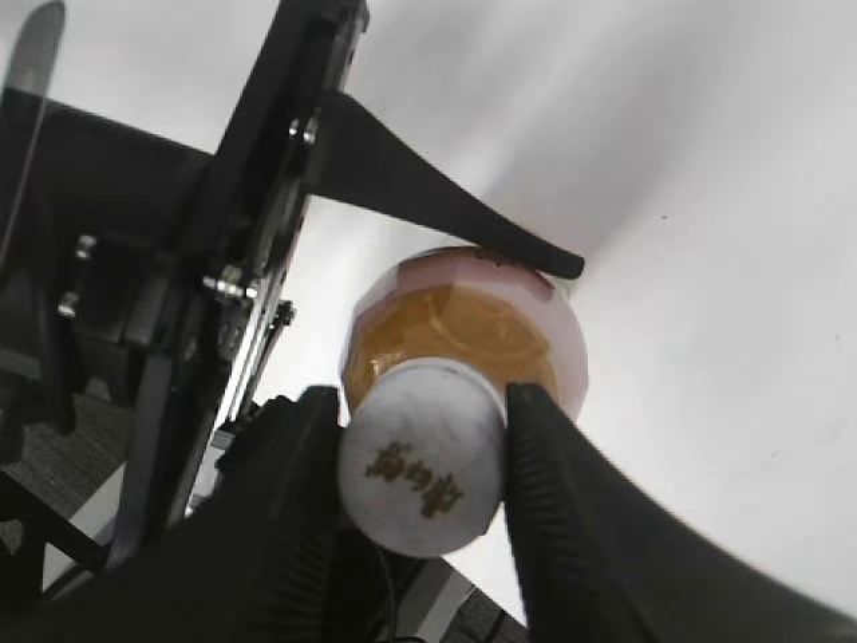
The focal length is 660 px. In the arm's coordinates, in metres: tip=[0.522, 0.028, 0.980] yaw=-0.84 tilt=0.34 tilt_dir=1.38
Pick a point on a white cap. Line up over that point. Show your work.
White cap: pixel (422, 462)
Spot straight below the gripper: (425, 434)
Error right in the image ≈ 0.002 m
Error up in the image ≈ -0.001 m
Image right, in the arm's axes = (cos(yaw), sin(yaw)) = (cos(-0.84), sin(-0.84)) = (0.667, -0.745)
Image up, in the arm's axes = (-sin(yaw), cos(yaw)) = (0.745, 0.667)
Move = error right × image right + error up × image up = 0.002 × (0.667, -0.745) + (-0.001) × (0.745, 0.667) = (0.001, -0.002) m
New position = tip + move = (0.522, 0.028) + (0.001, -0.002) = (0.523, 0.026) m
Distance to move = √(0.001² + (-0.002)²) = 0.002 m
Lined up before moving (within 0.02 m)? 0.002 < 0.02, so yes
